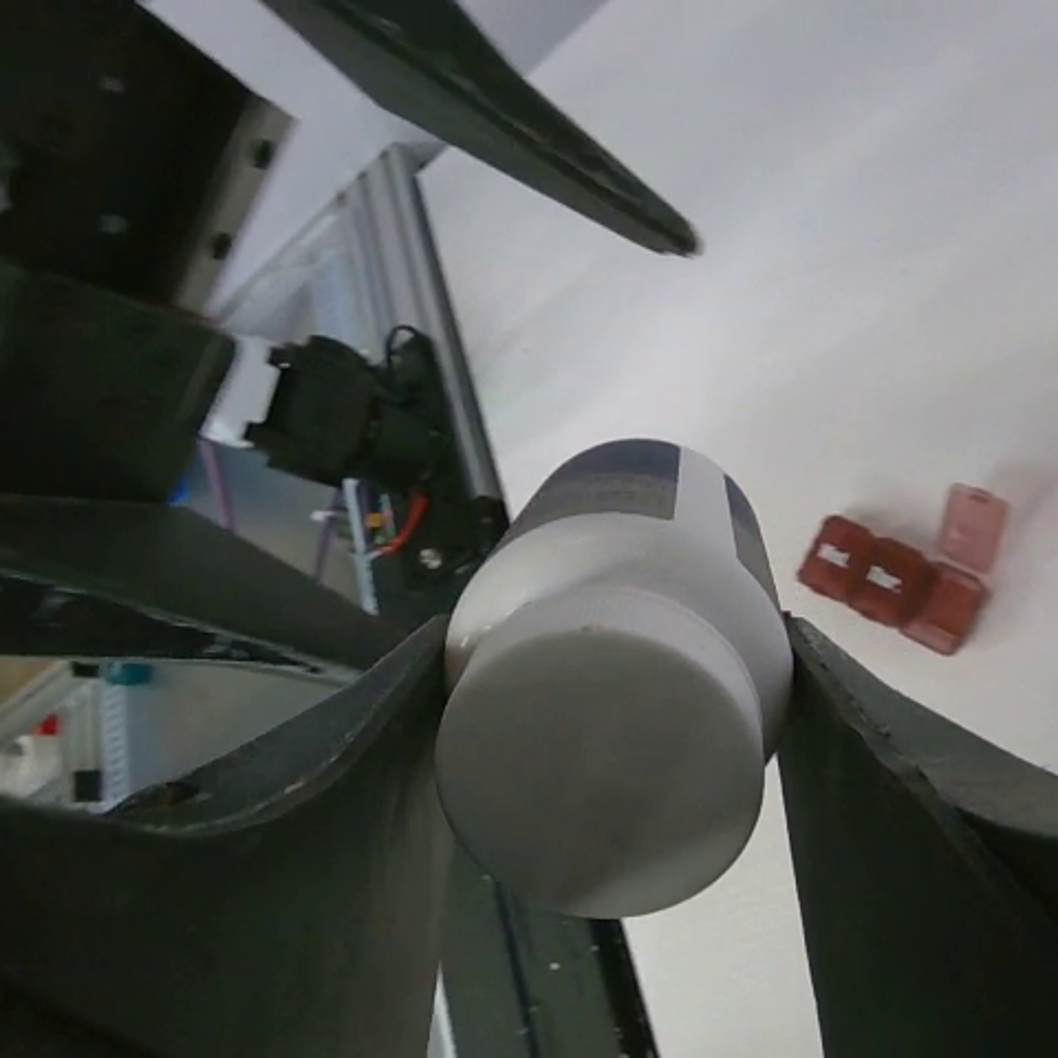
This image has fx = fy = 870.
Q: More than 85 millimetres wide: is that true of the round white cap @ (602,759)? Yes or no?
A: No
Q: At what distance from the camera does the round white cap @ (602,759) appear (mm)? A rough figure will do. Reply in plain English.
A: I'd estimate 100 millimetres.
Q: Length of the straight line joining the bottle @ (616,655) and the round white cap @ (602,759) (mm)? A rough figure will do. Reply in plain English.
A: Estimated: 13 millimetres.
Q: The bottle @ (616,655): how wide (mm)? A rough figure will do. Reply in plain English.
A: About 49 millimetres, judging by the image.
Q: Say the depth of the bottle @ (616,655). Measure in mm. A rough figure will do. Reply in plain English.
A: Estimated at 96 millimetres.
